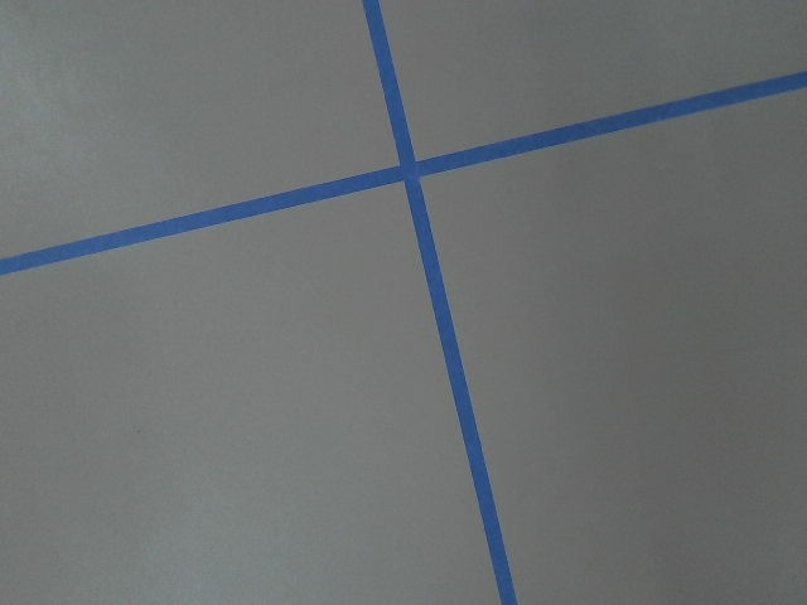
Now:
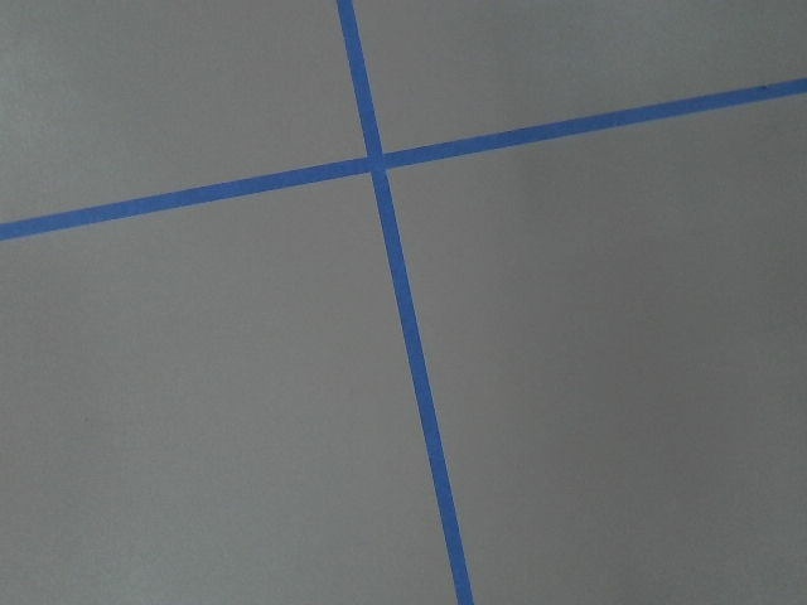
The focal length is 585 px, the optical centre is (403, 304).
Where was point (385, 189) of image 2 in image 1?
[419, 198]
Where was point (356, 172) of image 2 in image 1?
[389, 181]
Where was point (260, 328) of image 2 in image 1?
[299, 341]
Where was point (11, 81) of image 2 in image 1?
[53, 107]
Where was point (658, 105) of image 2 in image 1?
[706, 95]
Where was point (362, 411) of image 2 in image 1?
[402, 420]
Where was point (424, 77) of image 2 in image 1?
[456, 80]
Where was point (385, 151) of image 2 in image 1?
[417, 159]
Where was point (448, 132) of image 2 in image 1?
[482, 136]
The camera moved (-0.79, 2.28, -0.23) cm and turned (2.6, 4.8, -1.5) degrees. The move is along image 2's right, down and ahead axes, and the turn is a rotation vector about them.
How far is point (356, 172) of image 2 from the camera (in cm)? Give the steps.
Match in image 1: (389, 181)
Lens distortion: small
Without the rotation = (389, 181) rotated by (-2.6, -4.8, 1.5) degrees = (343, 207)
Disparity in y = 207 - 172 = 35 px
Pixels from centre = 207 - 304 = -97 px
Depth = (focal length × move down - pixels from centre × move ahead) / disparity = (585 × 2.28 - (-97) × (-0.23)) / 35 = (1333.8 - 22.31) / 35 = 1311.49 / 35 = 37.5 cm
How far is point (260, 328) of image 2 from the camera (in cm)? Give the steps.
Match in image 1: (299, 341)
Lens distortion: small
Without the rotation = (299, 341) rotated by (-2.6, -4.8, 1.5) degrees = (246, 365)
Disparity in y = 365 - 328 = 37 px
Pixels from centre = 365 - 304 = 61 px
Depth = (focal length × move down - pixels from centre × move ahead) / disparity = (585 × 2.28 - 61 × (-0.23)) / 37 = (1333.8 - (-14.03)) / 37 = 1347.83 / 37 = 36.4 cm
